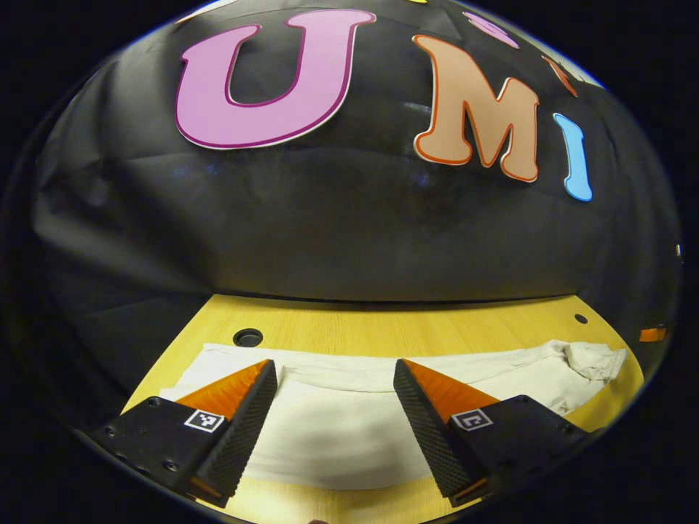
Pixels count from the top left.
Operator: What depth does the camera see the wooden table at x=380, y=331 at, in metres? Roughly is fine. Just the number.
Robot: 0.40
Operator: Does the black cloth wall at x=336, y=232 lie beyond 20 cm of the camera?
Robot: Yes.
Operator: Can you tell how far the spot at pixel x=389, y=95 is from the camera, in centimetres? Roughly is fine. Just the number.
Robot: 23
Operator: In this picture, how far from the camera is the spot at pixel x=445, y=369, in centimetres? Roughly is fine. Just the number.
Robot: 30
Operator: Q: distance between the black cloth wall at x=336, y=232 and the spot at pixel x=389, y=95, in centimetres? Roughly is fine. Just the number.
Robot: 25
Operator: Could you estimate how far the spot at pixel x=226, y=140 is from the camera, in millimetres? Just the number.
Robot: 252
